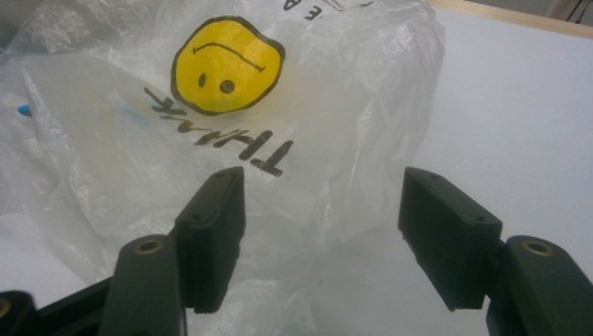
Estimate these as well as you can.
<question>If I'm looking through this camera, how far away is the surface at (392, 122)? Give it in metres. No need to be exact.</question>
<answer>~0.19 metres</answer>
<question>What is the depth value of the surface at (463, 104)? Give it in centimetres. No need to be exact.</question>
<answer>~27 centimetres</answer>
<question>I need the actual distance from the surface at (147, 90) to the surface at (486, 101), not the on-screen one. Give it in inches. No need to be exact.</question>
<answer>~12 inches</answer>
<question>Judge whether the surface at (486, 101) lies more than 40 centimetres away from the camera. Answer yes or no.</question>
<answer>no</answer>
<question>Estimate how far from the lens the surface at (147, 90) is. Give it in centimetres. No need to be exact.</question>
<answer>~26 centimetres</answer>
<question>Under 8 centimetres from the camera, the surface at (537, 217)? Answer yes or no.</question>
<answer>no</answer>
